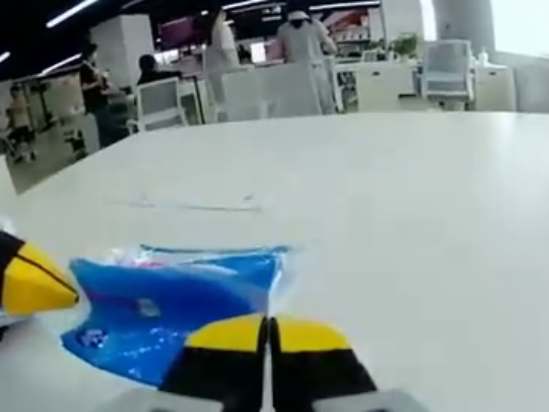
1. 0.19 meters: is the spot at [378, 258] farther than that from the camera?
yes
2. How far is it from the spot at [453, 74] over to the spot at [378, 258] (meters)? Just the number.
2.740
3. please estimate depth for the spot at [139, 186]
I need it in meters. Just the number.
0.610
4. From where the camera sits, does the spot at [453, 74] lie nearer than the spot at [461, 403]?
no
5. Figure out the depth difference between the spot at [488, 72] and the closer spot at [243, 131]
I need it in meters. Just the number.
1.341
